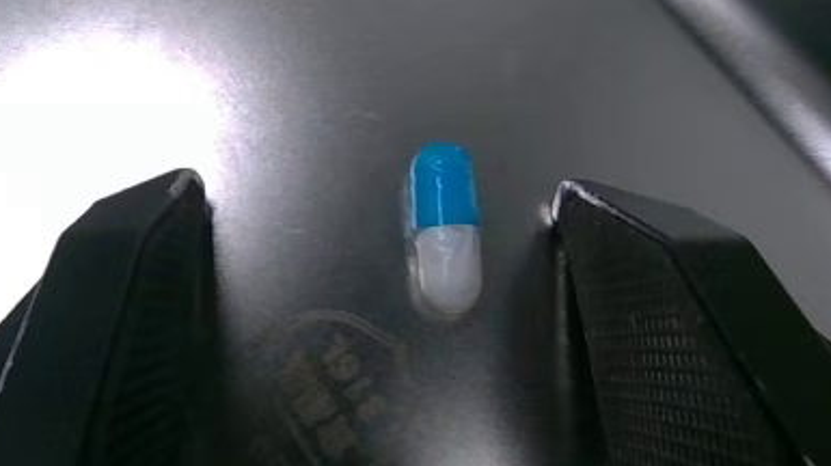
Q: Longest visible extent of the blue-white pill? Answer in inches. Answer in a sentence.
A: The estimated length of the blue-white pill is 0.8 inches.
